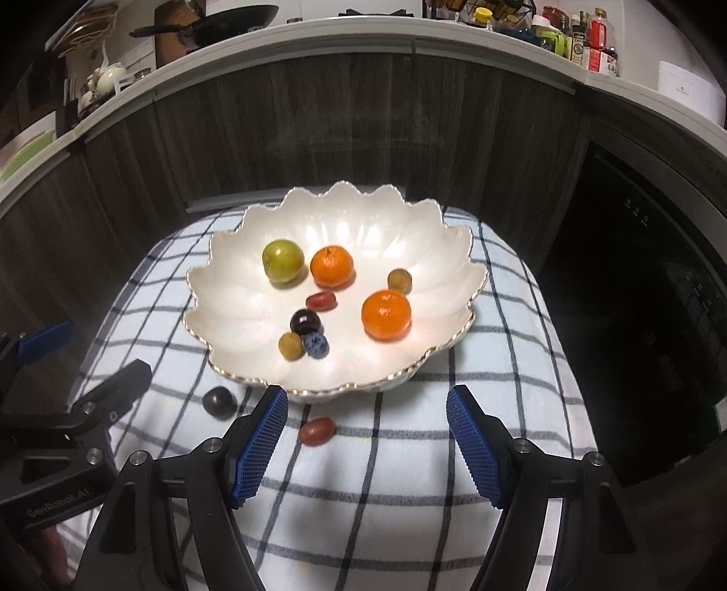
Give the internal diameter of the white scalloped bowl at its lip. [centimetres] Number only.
27.3

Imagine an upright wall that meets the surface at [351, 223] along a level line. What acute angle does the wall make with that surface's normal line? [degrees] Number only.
47

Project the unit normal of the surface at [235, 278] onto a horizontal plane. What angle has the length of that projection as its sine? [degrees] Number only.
51

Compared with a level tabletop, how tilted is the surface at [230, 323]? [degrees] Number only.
46

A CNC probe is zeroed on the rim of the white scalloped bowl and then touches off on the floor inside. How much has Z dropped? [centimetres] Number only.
6.1

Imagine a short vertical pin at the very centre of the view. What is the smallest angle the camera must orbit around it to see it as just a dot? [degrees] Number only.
44

